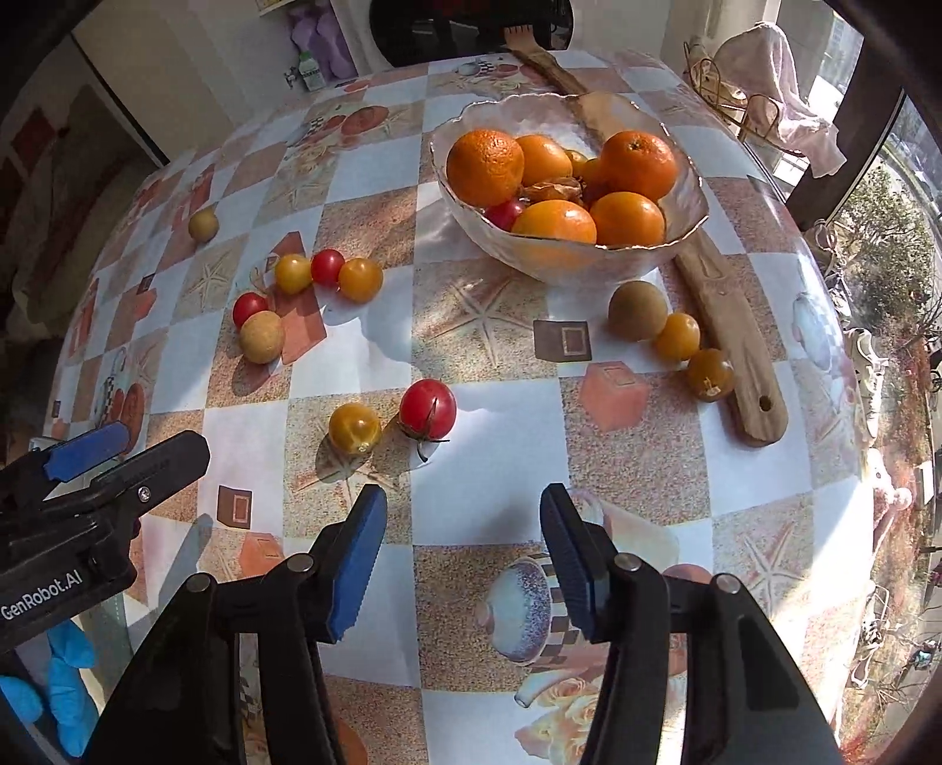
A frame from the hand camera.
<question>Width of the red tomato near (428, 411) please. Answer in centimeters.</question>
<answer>2.1 cm</answer>
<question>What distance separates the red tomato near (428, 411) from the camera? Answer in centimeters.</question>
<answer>13.0 cm</answer>
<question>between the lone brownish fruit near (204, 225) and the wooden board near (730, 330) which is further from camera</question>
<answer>the lone brownish fruit</answer>
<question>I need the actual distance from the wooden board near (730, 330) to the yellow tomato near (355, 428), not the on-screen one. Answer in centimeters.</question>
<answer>17.1 cm</answer>
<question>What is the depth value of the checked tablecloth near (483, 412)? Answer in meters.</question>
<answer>0.148 m</answer>
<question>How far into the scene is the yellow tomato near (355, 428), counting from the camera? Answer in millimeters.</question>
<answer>135 mm</answer>
